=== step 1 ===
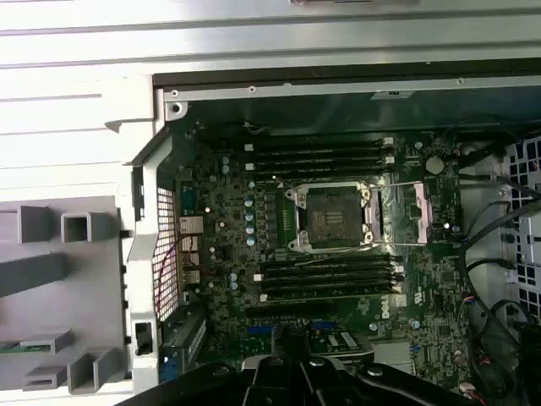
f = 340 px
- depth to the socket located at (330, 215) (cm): 36
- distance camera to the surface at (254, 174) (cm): 36
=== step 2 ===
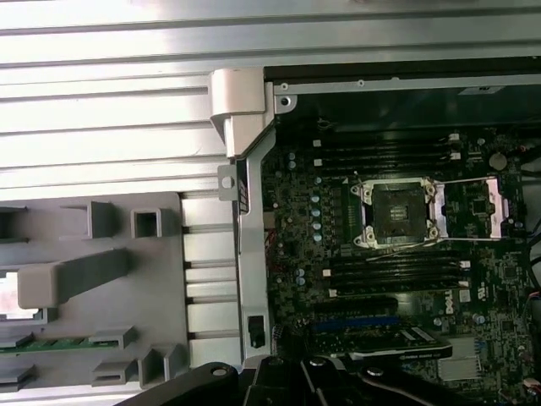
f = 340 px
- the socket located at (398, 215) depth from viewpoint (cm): 36
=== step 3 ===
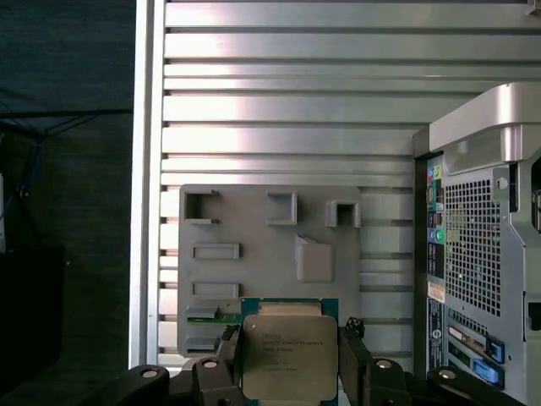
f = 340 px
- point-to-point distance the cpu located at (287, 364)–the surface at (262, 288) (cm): 25
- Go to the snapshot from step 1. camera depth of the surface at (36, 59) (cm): 38
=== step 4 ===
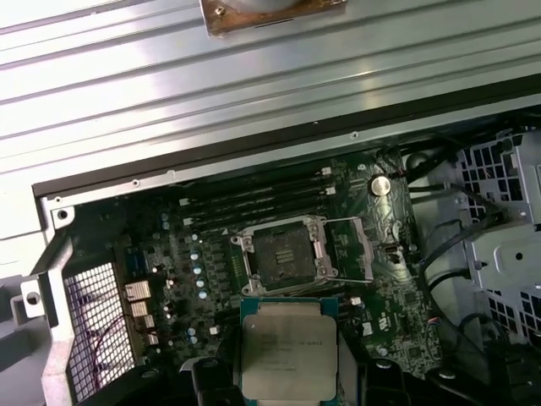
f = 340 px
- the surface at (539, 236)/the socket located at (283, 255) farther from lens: socket located at (283, 255)
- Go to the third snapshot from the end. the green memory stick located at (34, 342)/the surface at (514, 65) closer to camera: surface at (514, 65)
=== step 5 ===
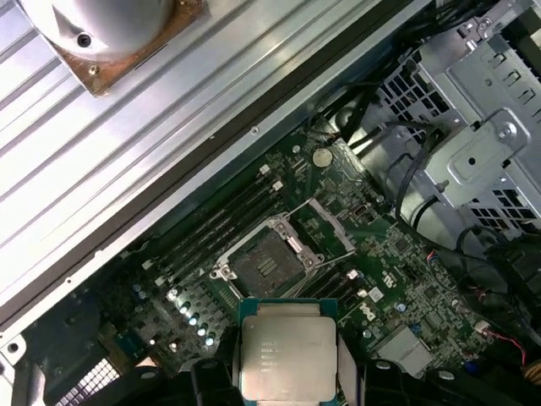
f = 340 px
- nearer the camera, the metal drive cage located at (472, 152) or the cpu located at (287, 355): cpu
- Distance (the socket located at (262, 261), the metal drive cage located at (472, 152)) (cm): 21
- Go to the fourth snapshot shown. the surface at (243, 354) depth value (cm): 15
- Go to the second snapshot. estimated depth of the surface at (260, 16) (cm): 39
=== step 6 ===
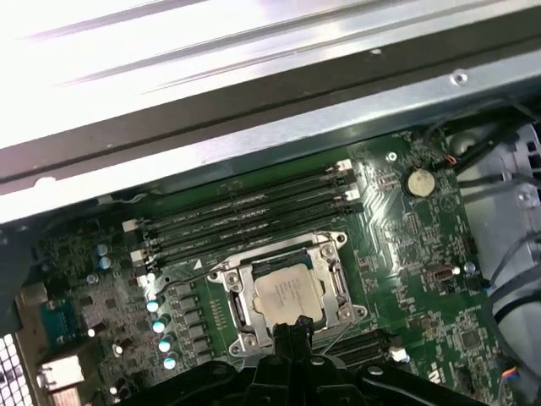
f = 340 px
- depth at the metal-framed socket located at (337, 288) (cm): 24
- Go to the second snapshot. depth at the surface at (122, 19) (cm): 38
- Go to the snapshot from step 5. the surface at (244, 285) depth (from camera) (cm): 34
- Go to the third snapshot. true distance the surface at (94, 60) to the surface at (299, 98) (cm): 121
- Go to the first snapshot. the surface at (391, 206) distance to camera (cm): 37
